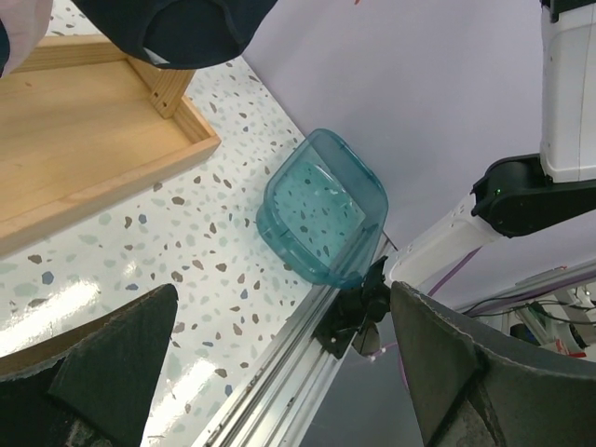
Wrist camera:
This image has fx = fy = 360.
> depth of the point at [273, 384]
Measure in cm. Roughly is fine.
55 cm.
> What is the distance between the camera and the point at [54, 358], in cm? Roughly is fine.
8 cm.
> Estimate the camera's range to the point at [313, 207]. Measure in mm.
805 mm.
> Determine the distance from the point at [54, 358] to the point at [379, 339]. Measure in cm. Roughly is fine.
71 cm.
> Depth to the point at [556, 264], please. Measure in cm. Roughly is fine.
77 cm.
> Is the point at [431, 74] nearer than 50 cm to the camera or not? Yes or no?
No.
